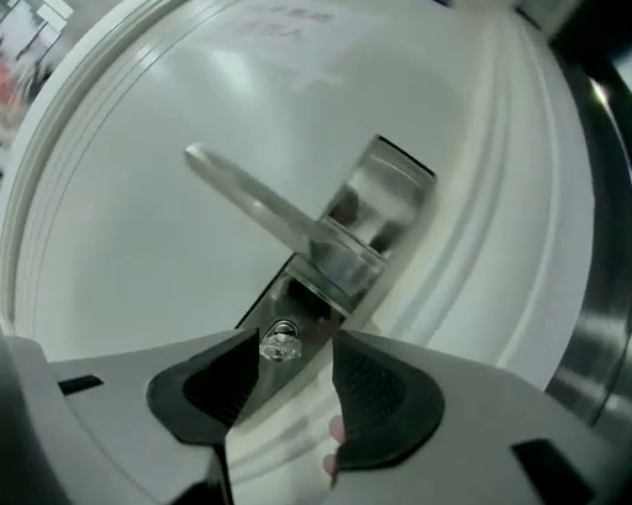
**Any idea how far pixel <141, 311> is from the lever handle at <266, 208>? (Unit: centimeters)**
around 19.5 cm

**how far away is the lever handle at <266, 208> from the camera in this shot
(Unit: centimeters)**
around 9.4 cm

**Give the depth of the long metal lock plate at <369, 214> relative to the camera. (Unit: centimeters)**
around 15.7 cm

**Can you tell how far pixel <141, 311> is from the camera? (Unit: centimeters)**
around 14.9 cm

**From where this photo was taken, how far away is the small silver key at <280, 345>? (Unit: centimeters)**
around 14.7 cm

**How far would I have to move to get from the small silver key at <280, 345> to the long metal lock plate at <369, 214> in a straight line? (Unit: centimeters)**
around 13.4 cm

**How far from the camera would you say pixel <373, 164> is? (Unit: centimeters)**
around 16.0 cm

